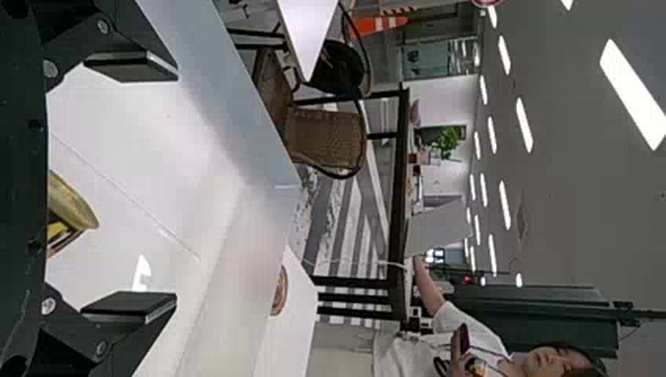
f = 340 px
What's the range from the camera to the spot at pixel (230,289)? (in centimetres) Looks like 37.9 centimeters.
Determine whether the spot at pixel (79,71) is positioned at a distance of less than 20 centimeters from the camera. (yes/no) no
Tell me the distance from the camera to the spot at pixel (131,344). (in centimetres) 12.1 centimeters or so.
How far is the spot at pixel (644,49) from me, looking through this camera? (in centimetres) That's 278.4 centimeters.
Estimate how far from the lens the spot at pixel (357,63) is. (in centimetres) The depth is 156.1 centimeters.
